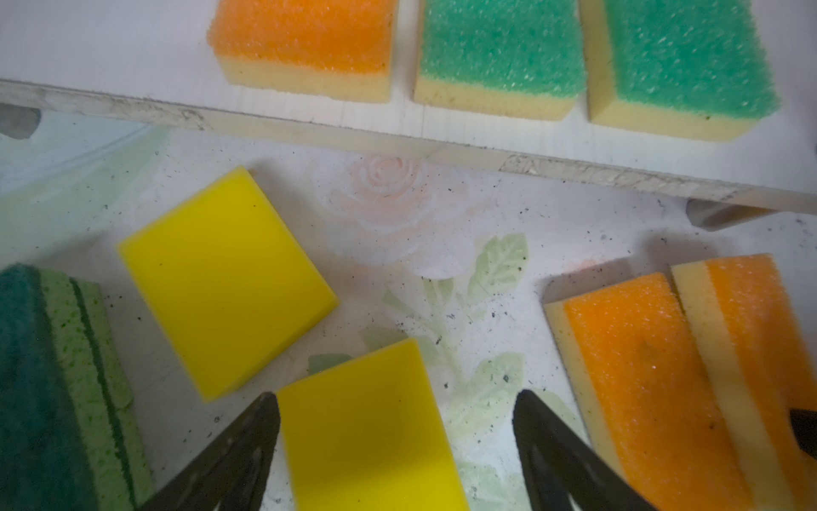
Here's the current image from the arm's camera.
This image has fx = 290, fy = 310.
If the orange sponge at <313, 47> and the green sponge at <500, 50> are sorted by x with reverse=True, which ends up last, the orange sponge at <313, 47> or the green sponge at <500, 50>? the orange sponge
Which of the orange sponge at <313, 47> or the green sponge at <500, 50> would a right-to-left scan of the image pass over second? the orange sponge
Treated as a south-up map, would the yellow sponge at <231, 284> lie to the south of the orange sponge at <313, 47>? no
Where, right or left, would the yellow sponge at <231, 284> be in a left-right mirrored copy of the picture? right
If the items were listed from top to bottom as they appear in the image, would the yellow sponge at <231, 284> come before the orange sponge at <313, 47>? no
